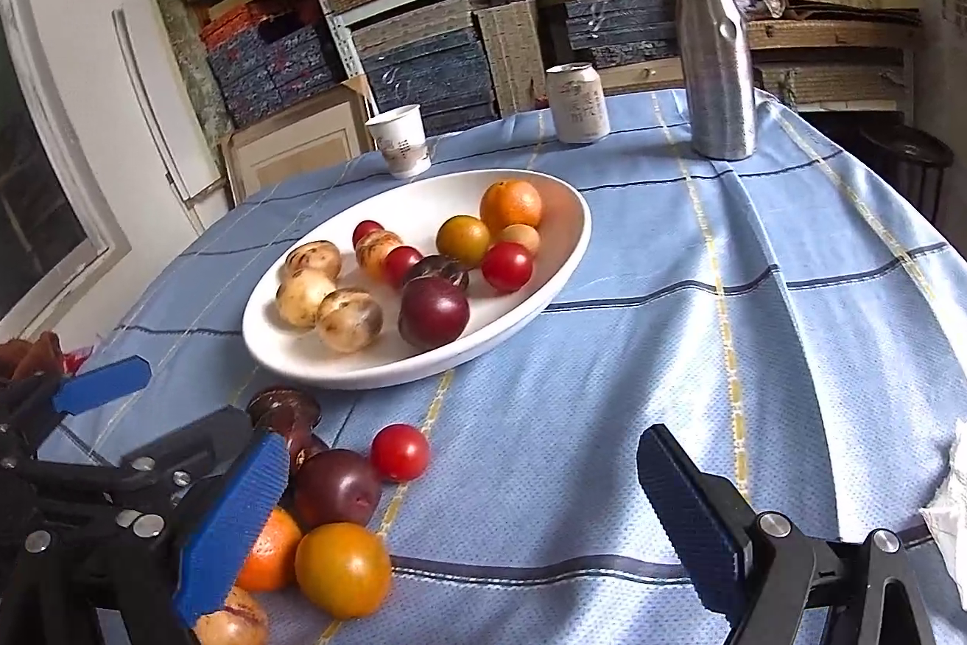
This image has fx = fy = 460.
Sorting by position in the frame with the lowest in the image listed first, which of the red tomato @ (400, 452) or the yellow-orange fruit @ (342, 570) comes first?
the yellow-orange fruit
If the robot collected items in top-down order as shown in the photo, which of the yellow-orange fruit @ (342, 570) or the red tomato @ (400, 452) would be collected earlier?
the red tomato
